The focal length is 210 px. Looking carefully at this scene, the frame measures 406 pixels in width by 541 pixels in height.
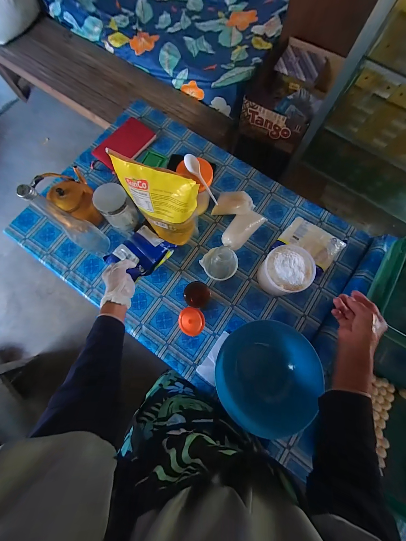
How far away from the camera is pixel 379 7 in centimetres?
53.4

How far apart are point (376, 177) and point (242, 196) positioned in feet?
3.33

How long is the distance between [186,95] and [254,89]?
0.39 m

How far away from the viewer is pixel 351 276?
61.9cm

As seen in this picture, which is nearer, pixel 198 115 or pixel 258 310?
pixel 258 310

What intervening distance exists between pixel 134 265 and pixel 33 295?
43.88 inches

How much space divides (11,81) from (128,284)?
202.0 cm

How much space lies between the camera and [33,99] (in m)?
1.51

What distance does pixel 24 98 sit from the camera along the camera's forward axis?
4.944 ft

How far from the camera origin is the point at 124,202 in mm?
556

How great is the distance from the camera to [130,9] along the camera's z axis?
3.798 ft

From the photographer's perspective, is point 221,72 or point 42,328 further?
point 42,328

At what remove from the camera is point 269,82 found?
1004 mm

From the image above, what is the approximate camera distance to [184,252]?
65.0 cm

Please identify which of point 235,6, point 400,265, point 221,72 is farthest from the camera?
point 235,6

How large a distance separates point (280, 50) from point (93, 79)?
3.175 ft

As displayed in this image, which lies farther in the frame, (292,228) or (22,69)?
(22,69)

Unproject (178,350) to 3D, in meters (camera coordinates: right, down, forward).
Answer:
(-0.070, 0.226, 0.581)

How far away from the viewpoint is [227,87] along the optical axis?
1.00 meters

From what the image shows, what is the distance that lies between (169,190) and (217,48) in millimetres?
1194

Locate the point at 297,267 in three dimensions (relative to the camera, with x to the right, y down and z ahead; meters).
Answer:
(0.238, -0.007, 0.517)

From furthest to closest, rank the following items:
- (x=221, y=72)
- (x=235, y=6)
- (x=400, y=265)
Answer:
1. (x=235, y=6)
2. (x=221, y=72)
3. (x=400, y=265)

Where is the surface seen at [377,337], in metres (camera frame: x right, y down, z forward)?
(0.313, 0.120, 0.369)
